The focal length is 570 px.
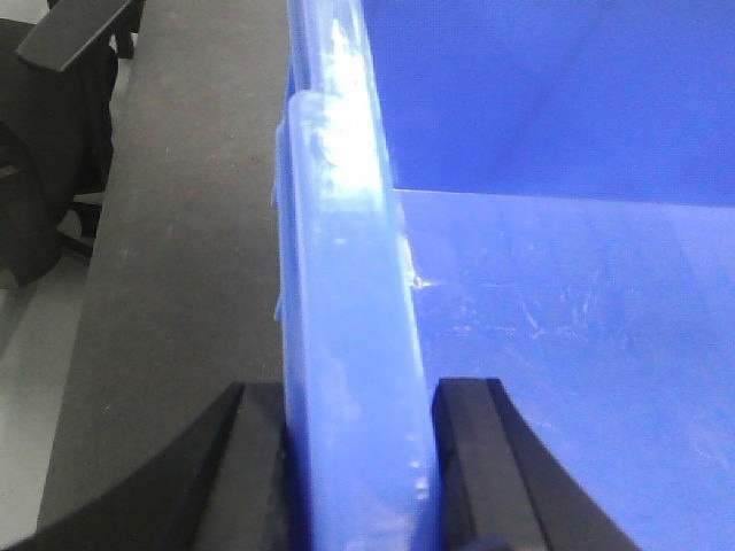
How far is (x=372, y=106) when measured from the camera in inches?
4.56

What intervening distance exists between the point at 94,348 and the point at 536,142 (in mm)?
360

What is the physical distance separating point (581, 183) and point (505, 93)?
0.11 meters

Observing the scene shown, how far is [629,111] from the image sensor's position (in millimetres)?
280

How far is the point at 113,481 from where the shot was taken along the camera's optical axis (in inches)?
15.20

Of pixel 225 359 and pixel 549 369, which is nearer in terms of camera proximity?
pixel 549 369

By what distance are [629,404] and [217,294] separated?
0.33 m

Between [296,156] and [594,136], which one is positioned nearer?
[296,156]

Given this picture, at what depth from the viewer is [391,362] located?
8.9 cm

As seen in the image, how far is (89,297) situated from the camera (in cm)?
47.0

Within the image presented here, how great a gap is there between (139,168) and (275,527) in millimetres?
542

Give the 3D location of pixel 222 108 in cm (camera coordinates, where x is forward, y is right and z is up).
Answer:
(62.8, -14.3, 15.6)

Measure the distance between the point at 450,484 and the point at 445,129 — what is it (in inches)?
8.64

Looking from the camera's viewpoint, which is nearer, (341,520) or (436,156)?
(341,520)

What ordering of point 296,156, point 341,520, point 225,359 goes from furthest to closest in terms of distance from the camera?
point 225,359, point 296,156, point 341,520

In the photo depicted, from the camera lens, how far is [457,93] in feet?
0.84

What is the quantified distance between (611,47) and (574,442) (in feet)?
0.62

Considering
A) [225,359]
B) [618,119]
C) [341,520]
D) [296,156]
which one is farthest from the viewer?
[225,359]

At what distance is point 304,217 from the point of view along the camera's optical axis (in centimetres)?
10.0

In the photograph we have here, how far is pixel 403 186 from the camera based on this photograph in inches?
15.18

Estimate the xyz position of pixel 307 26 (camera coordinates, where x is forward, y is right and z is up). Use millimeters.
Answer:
(120, -9, 47)

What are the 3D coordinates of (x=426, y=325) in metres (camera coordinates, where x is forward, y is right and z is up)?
(0.347, 0.046, -0.046)

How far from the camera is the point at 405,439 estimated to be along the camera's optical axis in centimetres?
8.4
